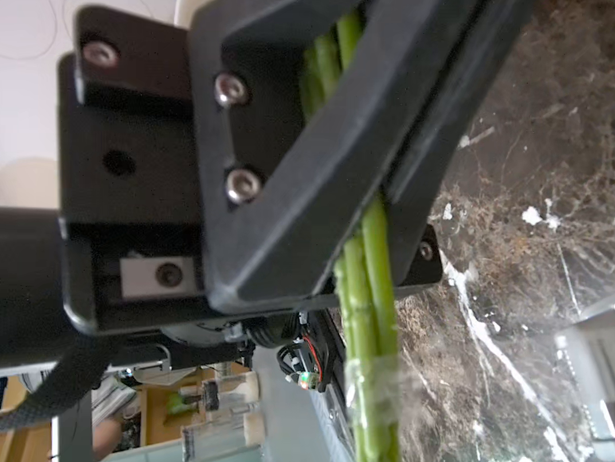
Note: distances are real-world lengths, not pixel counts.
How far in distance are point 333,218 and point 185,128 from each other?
0.05 meters

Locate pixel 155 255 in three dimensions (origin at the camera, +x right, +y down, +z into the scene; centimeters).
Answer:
(-3.6, 0.6, 10.3)

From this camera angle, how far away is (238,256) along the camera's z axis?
8.2cm

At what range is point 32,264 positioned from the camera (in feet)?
0.49

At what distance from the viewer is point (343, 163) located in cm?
6.6

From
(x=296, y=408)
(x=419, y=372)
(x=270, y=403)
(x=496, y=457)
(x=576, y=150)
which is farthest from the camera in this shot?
(x=270, y=403)

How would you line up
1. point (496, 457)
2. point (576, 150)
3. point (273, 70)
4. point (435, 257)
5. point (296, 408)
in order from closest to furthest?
point (273, 70) → point (435, 257) → point (576, 150) → point (496, 457) → point (296, 408)

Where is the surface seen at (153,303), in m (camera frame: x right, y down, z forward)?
(-0.036, 0.017, 0.101)

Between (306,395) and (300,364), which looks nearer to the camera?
(300,364)

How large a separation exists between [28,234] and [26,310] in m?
0.03

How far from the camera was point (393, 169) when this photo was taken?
0.07 m

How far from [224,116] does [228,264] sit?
0.03 meters

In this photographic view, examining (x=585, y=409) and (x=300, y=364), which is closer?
(x=585, y=409)

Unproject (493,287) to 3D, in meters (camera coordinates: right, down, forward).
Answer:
(0.099, 0.028, 0.188)

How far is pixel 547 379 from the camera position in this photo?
154 millimetres

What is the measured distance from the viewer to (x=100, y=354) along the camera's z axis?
0.484ft

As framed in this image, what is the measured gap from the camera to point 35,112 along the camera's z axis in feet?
2.03

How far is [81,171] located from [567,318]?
17.3 centimetres

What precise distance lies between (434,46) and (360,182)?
0.077 ft

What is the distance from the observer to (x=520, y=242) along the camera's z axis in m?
0.17

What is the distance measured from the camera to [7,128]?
2.026 ft

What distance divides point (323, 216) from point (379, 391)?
1.31 inches

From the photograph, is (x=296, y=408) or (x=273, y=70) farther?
(x=296, y=408)
